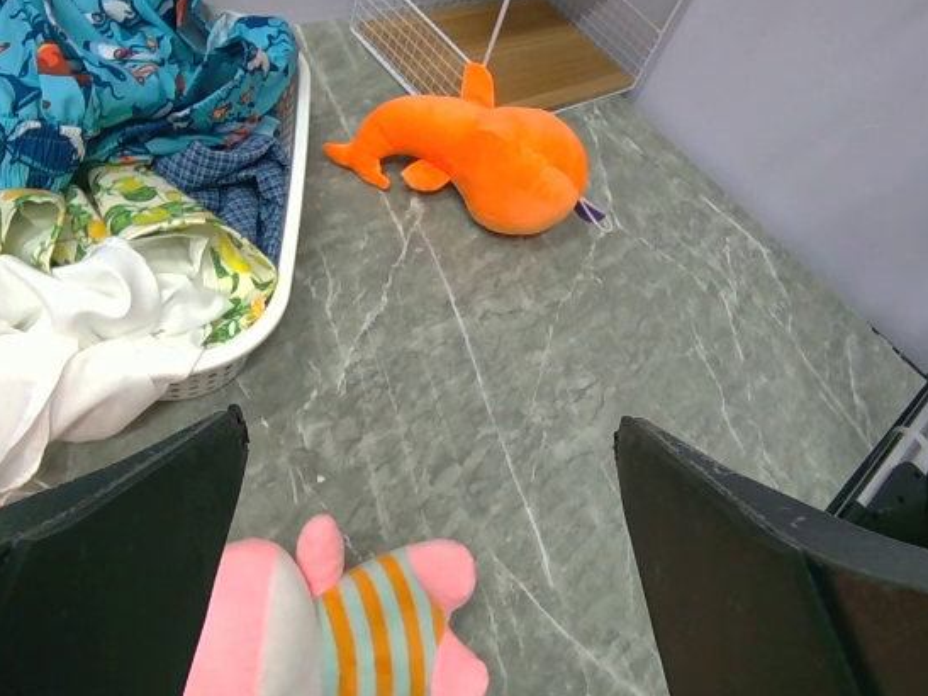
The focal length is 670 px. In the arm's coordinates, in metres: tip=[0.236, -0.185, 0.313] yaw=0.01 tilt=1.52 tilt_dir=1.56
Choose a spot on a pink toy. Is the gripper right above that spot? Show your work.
Pink toy: pixel (313, 647)
Going straight down, the gripper lands at: (313, 647)
Error right in the picture: about 0.000 m
Error up in the picture: about 0.000 m
Picture right, in the arm's axes = (cos(yaw), sin(yaw)) = (cos(0.01), sin(0.01)) = (1.000, 0.010)
Picture up, in the arm's axes = (-sin(yaw), cos(yaw)) = (-0.010, 1.000)
Move = error right * picture right + error up * picture up = 0.000 * (1.000, 0.010) + 0.000 * (-0.010, 1.000) = (0.000, 0.000) m
New position = tip + move = (0.236, -0.185) + (0.000, 0.000) = (0.236, -0.185) m
Length of the move = sqrt(0.000^2 + 0.000^2) = 0.000 m
Lined up (within 0.02 m)? 0.000 < 0.02, so yes
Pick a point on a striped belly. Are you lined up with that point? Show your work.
Striped belly: pixel (380, 625)
Going straight down, the gripper lands at: (313, 647)
Error right in the picture: about 0.034 m
Error up in the picture: about 0.014 m
Picture right, in the arm's axes = (cos(yaw), sin(yaw)) = (cos(0.01), sin(0.01)) = (1.000, 0.010)
Picture up, in the arm's axes = (-sin(yaw), cos(yaw)) = (-0.010, 1.000)
Move = error right * picture right + error up * picture up = 0.034 * (1.000, 0.010) + 0.014 * (-0.010, 1.000) = (0.034, 0.014) m
New position = tip + move = (0.236, -0.185) + (0.034, 0.014) = (0.270, -0.171) m
Length of the move = sqrt(0.034^2 + 0.014^2) = 0.037 m
Lined up (within 0.02 m)? 0.037 >= 0.02, so no
